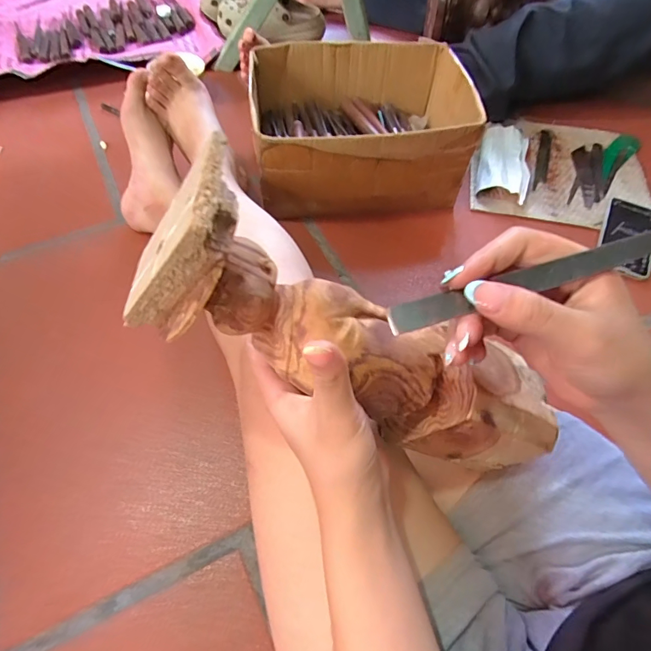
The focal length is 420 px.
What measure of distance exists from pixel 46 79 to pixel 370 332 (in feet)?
3.364

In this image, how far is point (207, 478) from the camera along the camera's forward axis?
47.5 cm

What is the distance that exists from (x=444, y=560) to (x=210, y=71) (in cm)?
100.2

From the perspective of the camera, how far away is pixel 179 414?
505 mm

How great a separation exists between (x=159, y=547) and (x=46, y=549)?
120 millimetres

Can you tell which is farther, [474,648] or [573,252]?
[474,648]

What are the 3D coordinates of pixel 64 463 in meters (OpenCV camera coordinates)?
(-0.303, 0.160, 0.486)

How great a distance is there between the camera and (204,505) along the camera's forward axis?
0.461 m

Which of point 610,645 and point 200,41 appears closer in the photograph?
point 610,645

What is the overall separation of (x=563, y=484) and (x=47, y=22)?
4.598ft

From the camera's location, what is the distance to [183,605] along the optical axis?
1.353ft

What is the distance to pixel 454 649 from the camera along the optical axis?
10.35 inches

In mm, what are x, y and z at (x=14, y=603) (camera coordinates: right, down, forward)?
(-309, 276, 416)

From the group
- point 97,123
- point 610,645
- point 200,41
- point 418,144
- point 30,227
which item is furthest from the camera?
point 200,41

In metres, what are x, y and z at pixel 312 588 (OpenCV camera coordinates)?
(-0.009, 0.168, 0.267)

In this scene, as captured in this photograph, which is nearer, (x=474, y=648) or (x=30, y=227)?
(x=474, y=648)

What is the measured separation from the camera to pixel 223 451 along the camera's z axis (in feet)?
1.601

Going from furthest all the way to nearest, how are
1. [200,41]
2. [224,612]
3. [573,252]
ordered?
[200,41], [224,612], [573,252]

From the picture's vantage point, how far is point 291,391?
247 millimetres

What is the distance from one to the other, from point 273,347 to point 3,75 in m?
1.021

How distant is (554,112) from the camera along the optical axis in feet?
2.899

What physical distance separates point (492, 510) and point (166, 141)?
64.1 centimetres

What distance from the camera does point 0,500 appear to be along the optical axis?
1.522 ft
